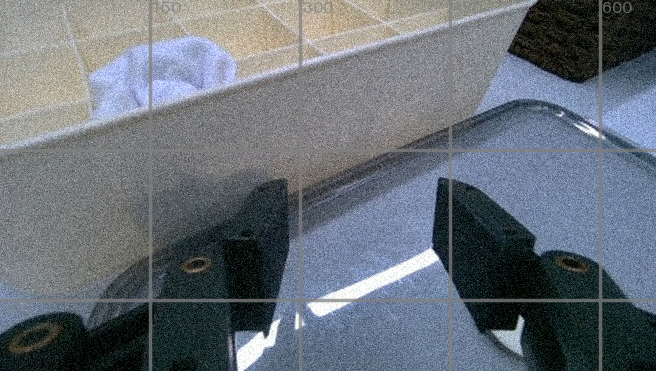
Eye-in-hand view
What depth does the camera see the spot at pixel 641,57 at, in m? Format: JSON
{"estimate_m": 0.300}
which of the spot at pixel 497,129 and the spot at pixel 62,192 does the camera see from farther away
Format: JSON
{"estimate": "spot at pixel 497,129"}
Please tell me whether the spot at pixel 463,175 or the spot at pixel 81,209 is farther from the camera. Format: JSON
{"estimate": "spot at pixel 463,175"}
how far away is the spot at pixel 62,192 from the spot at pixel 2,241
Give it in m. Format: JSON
{"estimate_m": 0.026}
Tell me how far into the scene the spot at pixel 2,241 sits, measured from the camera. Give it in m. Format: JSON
{"estimate_m": 0.106}
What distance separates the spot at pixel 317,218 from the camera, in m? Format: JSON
{"estimate_m": 0.170}
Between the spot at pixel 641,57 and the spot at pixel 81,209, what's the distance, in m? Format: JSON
{"estimate_m": 0.427}
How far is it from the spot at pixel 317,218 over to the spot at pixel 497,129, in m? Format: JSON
{"estimate_m": 0.141}
